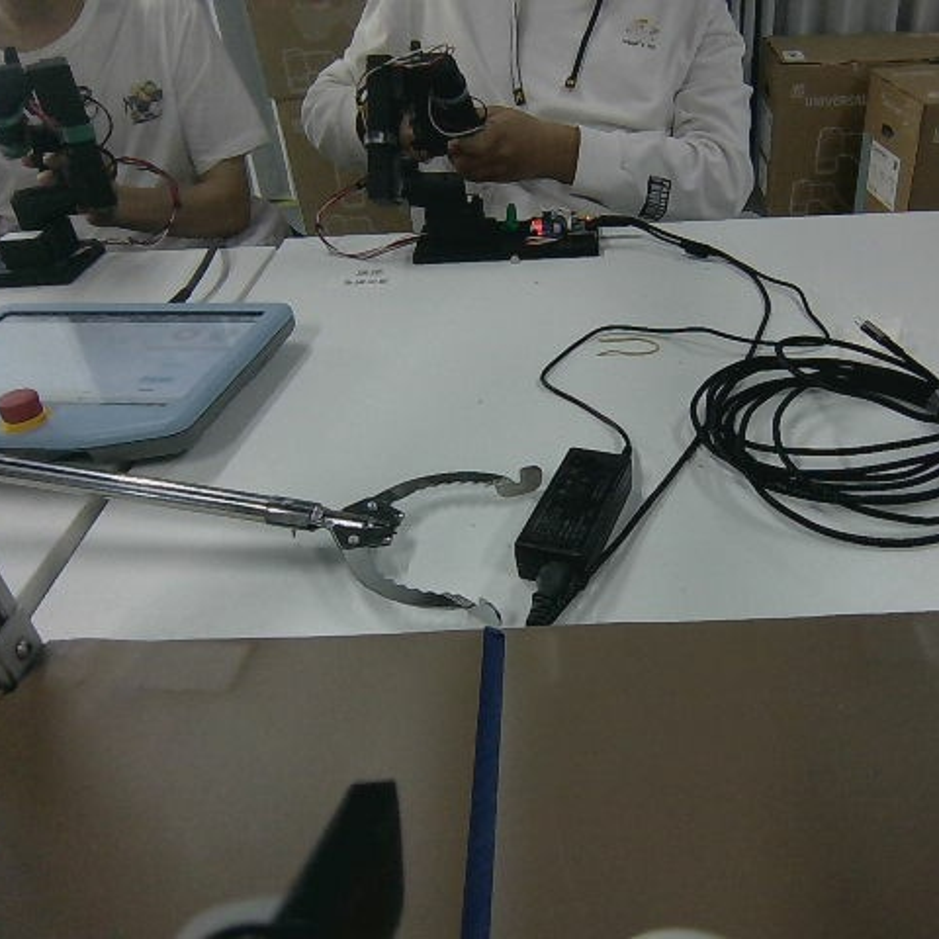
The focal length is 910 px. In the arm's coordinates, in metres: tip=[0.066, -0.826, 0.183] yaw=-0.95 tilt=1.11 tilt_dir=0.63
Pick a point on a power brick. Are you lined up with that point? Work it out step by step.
Power brick: pixel (572, 501)
Spot straight below the gripper: below the picture
Offset right in the picture ~ -0.037 m
Offset up in the picture ~ 0.372 m
Picture right, in the arm's axes = (cos(yaw), sin(yaw)) = (cos(-0.95), sin(-0.95)) = (0.582, -0.813)
Picture up, in the arm's axes = (-sin(yaw), cos(yaw)) = (0.813, 0.582)
Move = offset right * picture right + offset up * picture up = -0.037 * (0.582, -0.813) + 0.372 * (0.813, 0.582) = (0.281, 0.247) m
New position = tip + move = (0.066, -0.826) + (0.281, 0.247) = (0.347, -0.579) m
Length of the move = sqrt(0.281**2 + 0.247**2) = 0.374 m
Lined up (within 0.02 m)? 0.374 >= 0.02, so no
